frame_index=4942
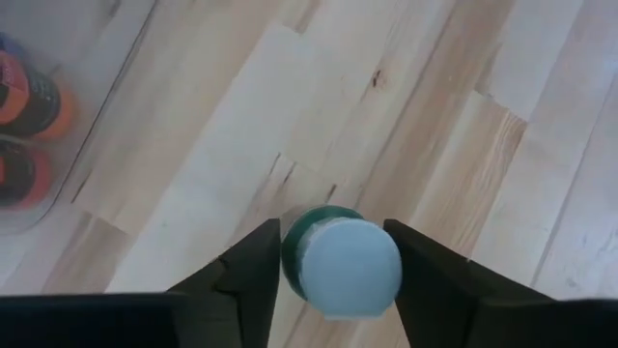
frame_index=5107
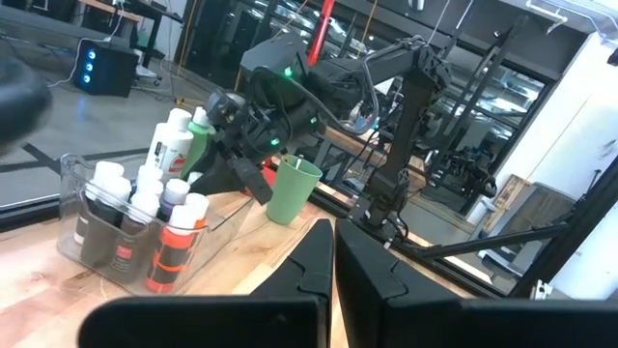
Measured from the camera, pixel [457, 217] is 370.2 centimeters away.
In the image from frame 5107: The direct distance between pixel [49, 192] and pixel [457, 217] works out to 376.7 centimeters.
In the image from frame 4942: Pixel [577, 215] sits 20.2 centimeters from the camera.
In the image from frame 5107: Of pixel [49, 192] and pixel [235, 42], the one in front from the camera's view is pixel [49, 192].
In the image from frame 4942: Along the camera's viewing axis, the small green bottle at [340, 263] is 7.7 centimeters out.
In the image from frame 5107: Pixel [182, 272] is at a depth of 35.8 centimeters.
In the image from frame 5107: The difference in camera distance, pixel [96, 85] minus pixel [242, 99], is 280.9 centimeters.
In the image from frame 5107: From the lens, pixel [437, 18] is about 389.2 centimeters away.
